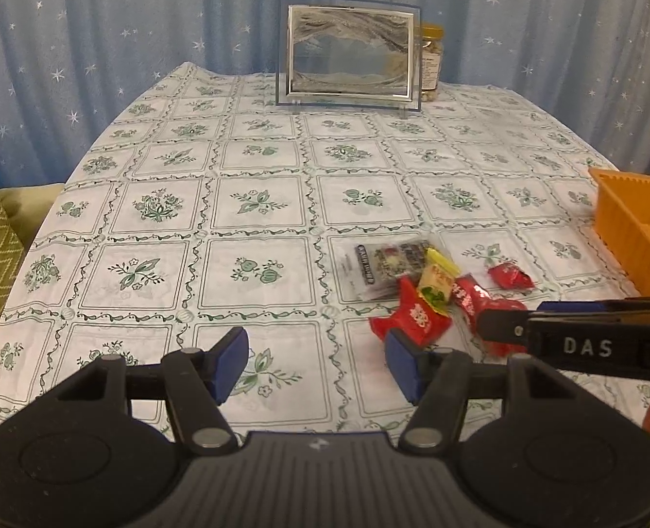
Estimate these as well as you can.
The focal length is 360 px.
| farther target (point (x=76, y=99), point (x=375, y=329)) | point (x=76, y=99) |
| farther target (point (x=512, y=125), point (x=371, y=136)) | point (x=512, y=125) |
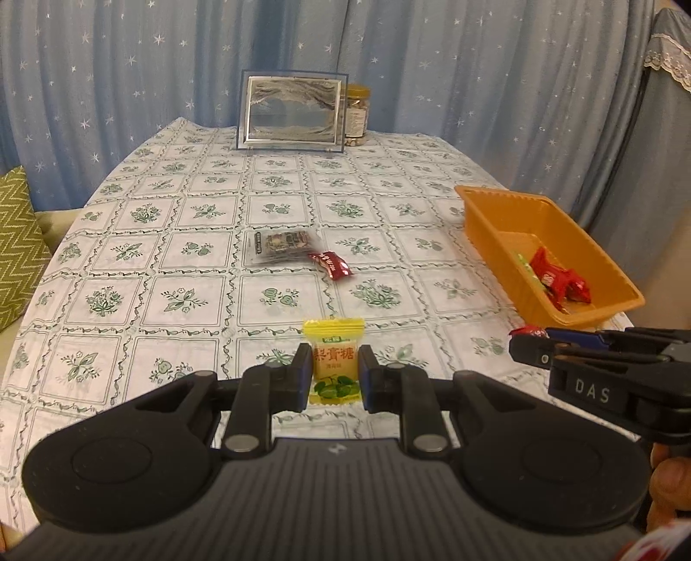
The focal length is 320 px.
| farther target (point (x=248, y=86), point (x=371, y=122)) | point (x=371, y=122) |
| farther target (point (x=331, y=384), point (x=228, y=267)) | point (x=228, y=267) |
